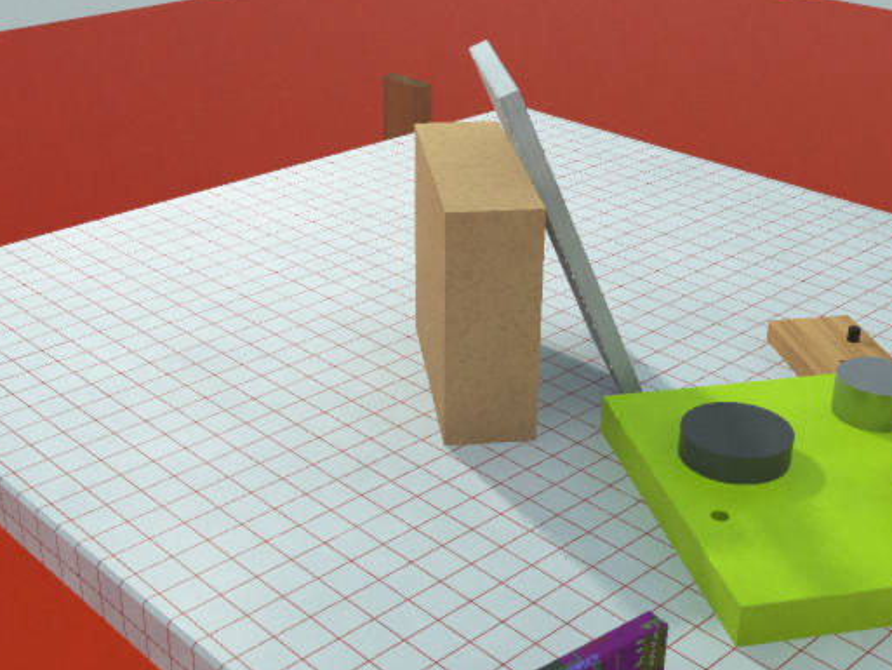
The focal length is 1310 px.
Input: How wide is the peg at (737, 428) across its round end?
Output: Roughly 2 in
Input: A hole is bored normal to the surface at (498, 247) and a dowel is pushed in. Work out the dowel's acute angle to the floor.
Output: Roughly 0 deg
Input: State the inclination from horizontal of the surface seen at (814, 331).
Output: Roughly 0 deg
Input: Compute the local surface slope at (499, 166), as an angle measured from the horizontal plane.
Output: Roughly 0 deg
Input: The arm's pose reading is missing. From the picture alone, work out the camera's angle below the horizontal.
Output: Roughly 26 deg
